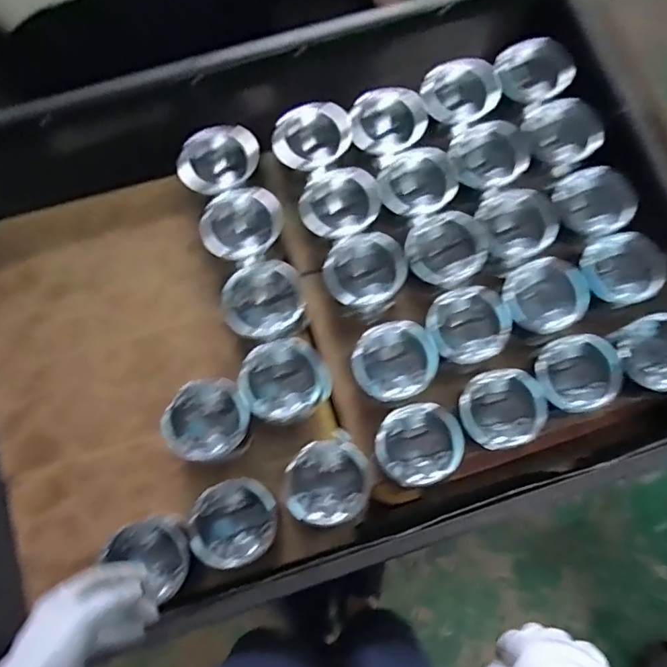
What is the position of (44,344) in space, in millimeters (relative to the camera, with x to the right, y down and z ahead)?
(-453, 22, 806)

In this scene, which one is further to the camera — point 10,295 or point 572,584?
point 572,584

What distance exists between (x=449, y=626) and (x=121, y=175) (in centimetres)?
130.1

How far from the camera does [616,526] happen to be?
1.17 metres

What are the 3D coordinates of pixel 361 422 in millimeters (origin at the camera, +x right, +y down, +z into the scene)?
(44, 144, 779)

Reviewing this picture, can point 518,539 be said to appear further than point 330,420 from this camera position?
Yes

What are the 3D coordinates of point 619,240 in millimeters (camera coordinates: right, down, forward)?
(430, -136, 761)

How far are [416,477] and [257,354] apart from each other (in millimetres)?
282

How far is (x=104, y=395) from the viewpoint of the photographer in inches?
31.02

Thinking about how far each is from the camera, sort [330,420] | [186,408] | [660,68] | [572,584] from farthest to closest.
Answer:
1. [660,68]
2. [572,584]
3. [330,420]
4. [186,408]

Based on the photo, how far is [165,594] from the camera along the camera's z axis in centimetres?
62.0

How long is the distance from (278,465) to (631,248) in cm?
64.4

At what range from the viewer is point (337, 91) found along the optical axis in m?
1.42

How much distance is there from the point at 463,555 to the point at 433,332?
2.404 ft

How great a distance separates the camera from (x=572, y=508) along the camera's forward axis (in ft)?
3.81

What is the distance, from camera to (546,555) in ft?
3.84

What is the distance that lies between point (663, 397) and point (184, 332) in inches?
29.21

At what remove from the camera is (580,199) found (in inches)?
32.50

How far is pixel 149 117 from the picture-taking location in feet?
3.85

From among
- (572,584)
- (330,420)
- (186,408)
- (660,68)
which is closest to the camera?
(186,408)

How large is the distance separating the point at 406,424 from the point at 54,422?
535mm

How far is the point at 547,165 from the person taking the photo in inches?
32.52

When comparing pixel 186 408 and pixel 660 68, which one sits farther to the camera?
pixel 660 68
